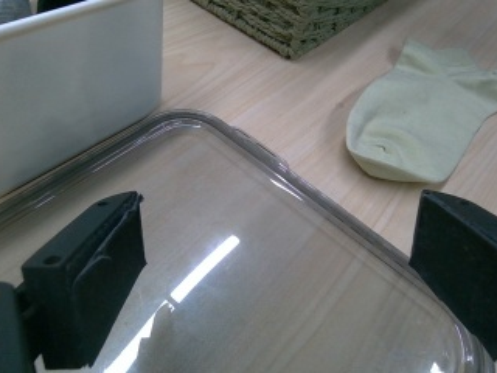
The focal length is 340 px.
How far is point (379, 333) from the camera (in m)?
0.143
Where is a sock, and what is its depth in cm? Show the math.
Location: (423, 109)
Opposite edges: (385, 75), (468, 145)
Size in pixels = sqrt((468 - 385)^2 + (145 - 75)^2) = 109 px
Real size ≈ 7.9 cm
Distance from the camera = focal length * real size / size in pixels = 340 * 7.9 / 109 = 24.6 cm
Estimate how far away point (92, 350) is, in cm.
6.8
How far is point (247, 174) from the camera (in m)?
0.183
